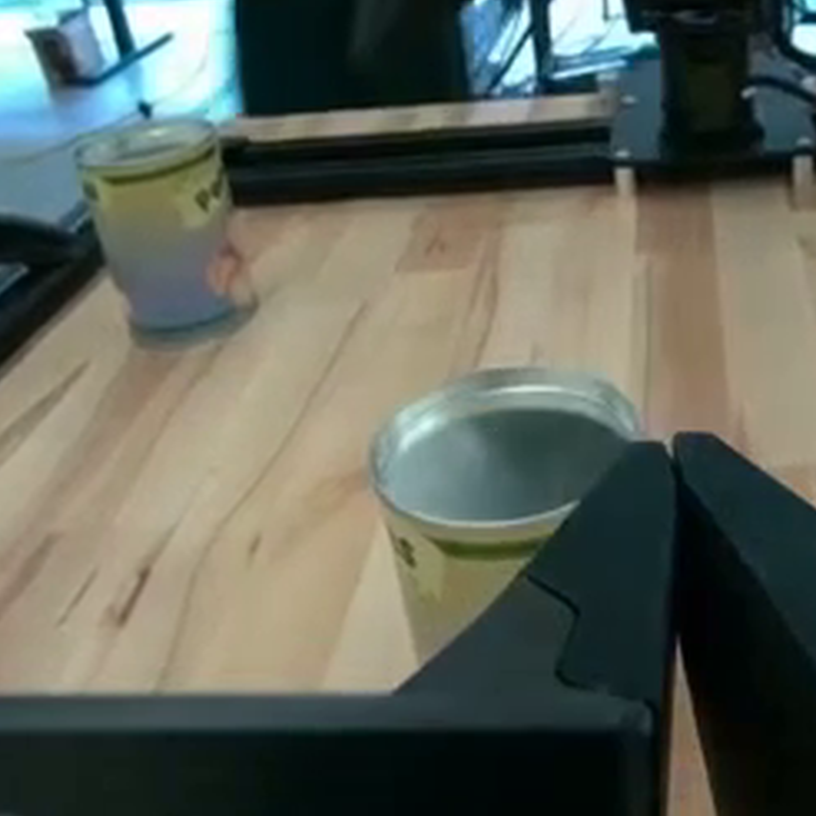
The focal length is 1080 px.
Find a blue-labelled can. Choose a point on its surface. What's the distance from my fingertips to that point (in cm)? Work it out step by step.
Where the fingertips would meet: at (664, 483), depth ≈ 11.0 cm
Blue-labelled can: at (150, 164), depth ≈ 49.8 cm
Forward = object depth − fingertip depth = 49.8 − 11.0 = 38.8 cm
Right of the fingertips ≈ -20.2 cm
Down from the fingertips ≈ -8.0 cm
Straight-line distance = √(forward² + right² + down²) = √(38.8² + (-20.2)² + (-8.0)²) = 44.5 cm
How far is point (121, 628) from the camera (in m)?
0.359
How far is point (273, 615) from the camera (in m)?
0.357
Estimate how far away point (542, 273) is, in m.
0.567
